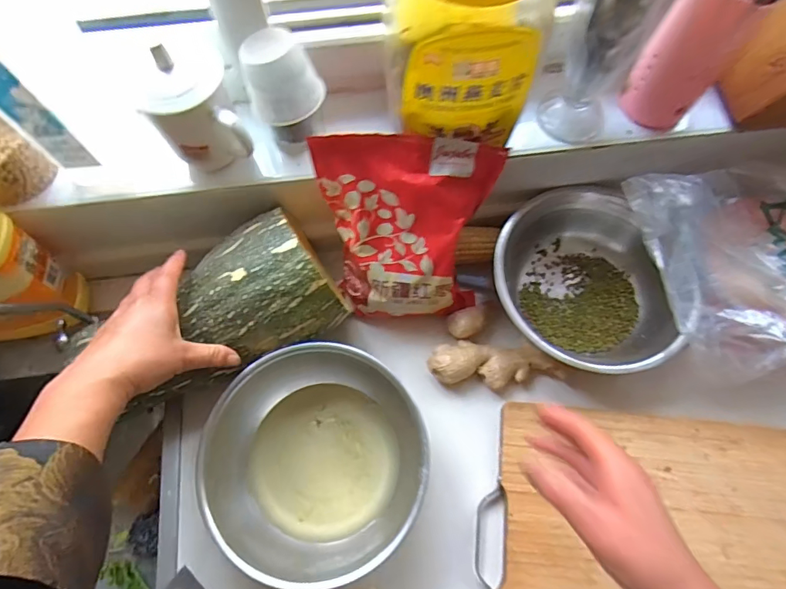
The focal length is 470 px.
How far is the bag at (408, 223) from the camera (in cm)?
51.6
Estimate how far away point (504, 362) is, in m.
0.538
